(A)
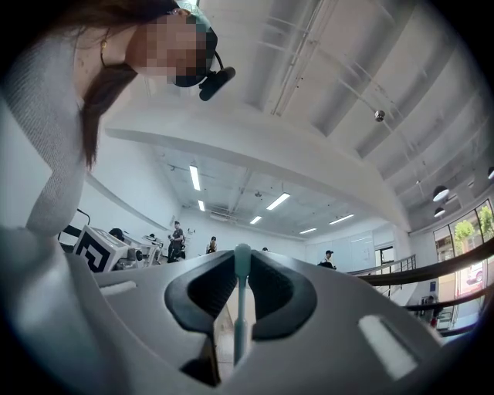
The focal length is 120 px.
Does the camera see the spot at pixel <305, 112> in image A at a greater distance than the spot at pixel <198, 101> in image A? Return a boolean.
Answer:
true
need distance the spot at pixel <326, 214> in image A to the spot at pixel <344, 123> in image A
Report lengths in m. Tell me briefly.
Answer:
Around 4.22 m.
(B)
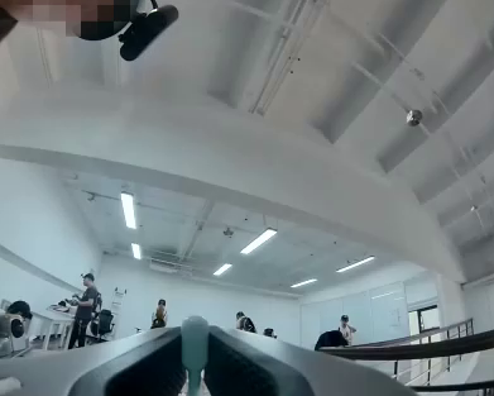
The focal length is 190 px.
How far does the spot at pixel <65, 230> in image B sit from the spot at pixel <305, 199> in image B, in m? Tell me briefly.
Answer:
About 4.32 m, straight-line.
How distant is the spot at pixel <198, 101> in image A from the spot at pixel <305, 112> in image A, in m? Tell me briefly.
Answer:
~1.87 m
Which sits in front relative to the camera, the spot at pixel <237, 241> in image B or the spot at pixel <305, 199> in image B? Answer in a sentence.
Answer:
The spot at pixel <305, 199> in image B is nearer.
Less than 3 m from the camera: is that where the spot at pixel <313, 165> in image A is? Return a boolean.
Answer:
true
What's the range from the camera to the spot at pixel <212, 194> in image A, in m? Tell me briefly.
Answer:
Approximately 4.70 m.
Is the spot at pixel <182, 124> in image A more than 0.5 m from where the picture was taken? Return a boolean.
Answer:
true
